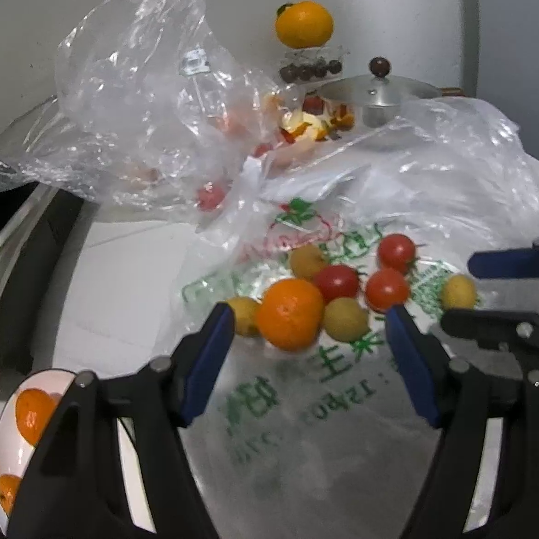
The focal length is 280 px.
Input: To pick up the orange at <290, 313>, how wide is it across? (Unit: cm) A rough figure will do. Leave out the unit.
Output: 3
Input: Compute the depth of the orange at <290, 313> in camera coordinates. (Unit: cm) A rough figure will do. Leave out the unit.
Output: 14
